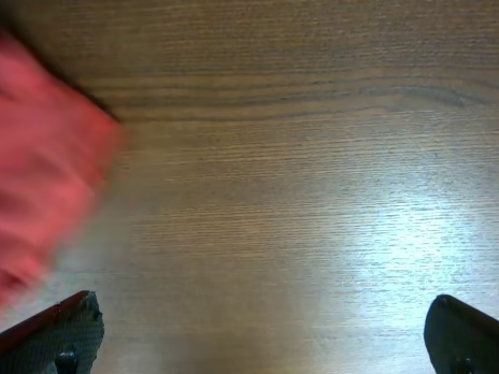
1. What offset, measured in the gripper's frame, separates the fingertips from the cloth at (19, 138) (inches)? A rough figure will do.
Left: 6 inches; up: 0 inches; forward: 6 inches.
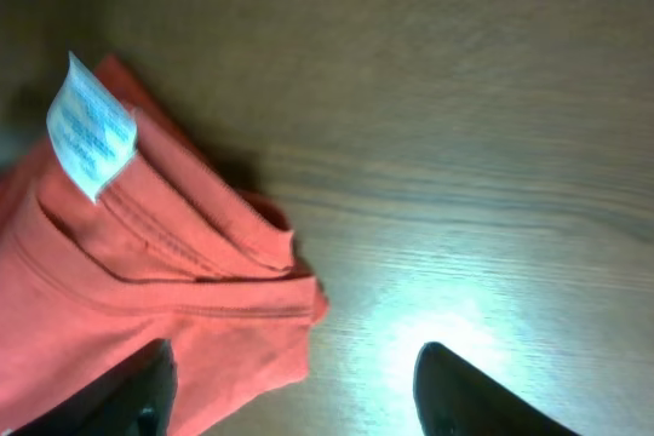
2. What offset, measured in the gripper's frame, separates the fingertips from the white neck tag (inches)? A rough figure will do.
Left: 3 inches; up: 2 inches; forward: 3 inches.
